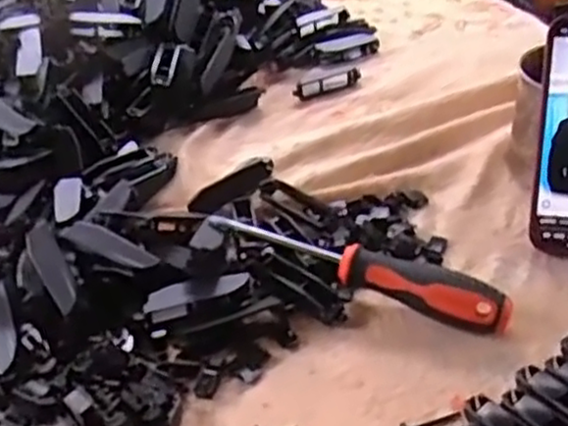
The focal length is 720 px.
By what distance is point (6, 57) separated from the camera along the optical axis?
1.933ft

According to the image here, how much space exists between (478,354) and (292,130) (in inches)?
10.64

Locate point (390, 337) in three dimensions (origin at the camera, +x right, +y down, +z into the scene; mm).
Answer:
(67, 78, 447)

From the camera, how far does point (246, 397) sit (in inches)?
16.63

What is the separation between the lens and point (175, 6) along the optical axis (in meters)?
0.684

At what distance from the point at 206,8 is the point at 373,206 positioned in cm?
28.9

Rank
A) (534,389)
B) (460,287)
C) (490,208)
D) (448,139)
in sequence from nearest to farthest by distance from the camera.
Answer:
1. (534,389)
2. (460,287)
3. (490,208)
4. (448,139)

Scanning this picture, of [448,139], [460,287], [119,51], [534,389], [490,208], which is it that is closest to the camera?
[534,389]

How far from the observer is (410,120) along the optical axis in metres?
0.608

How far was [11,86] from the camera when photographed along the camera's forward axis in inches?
22.95

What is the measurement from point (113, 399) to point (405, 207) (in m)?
0.251

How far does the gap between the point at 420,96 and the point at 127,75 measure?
10.26 inches

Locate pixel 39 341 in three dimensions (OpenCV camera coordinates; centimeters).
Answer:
(-14.5, 7.6, 43.3)

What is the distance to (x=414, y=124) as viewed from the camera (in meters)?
0.605

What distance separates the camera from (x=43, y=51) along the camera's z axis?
0.601 m

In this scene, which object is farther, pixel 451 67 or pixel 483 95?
pixel 451 67

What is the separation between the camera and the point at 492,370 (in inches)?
16.55

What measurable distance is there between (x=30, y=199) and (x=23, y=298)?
8.7 cm

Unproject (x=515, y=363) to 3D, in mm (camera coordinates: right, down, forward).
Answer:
(137, 89, 419)

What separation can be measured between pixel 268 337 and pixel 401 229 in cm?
12.7

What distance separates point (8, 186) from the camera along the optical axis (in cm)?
52.0

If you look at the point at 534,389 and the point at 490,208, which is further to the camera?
the point at 490,208
